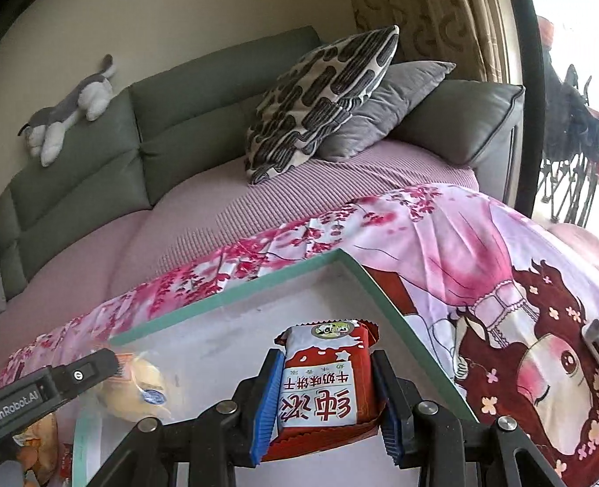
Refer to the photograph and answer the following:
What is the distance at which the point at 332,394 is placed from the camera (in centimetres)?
8.5

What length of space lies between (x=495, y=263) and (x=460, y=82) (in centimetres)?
54.2

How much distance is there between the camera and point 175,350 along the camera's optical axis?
228 millimetres

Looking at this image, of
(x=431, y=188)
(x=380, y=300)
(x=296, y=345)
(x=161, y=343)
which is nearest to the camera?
(x=296, y=345)

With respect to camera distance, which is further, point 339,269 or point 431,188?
point 431,188

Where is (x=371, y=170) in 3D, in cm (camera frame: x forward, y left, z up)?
(47.9, -13.0, 13.7)

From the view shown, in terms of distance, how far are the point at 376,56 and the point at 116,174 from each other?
0.908m

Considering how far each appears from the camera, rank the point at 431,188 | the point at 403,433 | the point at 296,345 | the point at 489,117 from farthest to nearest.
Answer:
the point at 489,117, the point at 431,188, the point at 296,345, the point at 403,433

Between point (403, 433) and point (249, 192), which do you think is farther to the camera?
point (249, 192)

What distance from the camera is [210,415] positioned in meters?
0.065

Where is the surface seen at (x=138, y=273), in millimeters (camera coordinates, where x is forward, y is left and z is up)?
(404, 277, -40)

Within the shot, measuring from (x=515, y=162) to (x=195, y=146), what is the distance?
957 millimetres

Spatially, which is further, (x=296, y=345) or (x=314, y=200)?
(x=314, y=200)

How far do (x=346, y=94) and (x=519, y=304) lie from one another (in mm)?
438

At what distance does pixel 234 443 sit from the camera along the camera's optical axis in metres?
0.058

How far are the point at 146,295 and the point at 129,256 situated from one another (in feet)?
0.655

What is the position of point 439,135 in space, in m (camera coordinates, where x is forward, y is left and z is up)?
(0.498, -0.292, 0.245)

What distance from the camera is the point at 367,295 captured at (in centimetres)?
21.4

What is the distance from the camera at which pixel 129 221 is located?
0.774 metres

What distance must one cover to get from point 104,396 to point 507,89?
32.91 inches

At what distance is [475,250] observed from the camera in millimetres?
242

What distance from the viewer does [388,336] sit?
0.179 metres

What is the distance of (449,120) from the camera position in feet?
1.576
